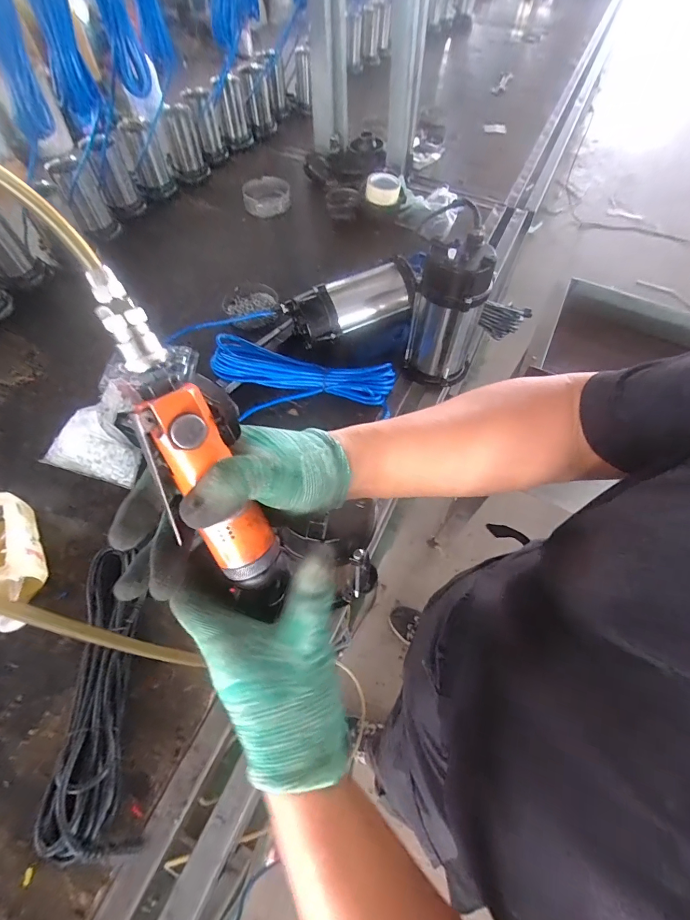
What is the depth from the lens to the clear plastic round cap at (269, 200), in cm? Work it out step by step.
Edge pixels: (242, 197), (291, 197)
Real size parallel to the image plane ≈ 14.6 cm
Size in pixels = 291 − 242 = 49 px
Focal length ≈ 390 px
Depth = focal length × real size ÷ size in pixels = 390 × 14.6 ÷ 49 = 116.2 cm
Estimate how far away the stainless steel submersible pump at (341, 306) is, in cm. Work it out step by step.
Edge pixels: (287, 314), (411, 272)
Real size parallel to the image plane ≈ 27.5 cm
Size in pixels = √((411 − 287)² + (314 − 272)²) = 131 px
Depth = focal length × real size ÷ size in pixels = 390 × 27.5 ÷ 131 = 81.9 cm
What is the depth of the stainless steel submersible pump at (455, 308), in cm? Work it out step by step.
Edge pixels: (473, 230), (426, 383)
Real size parallel to the image plane ≈ 30.6 cm
Size in pixels = √((473 − 426)² + (383 − 230)²) = 160 px
Depth = focal length × real size ÷ size in pixels = 390 × 30.6 ÷ 160 = 74.6 cm
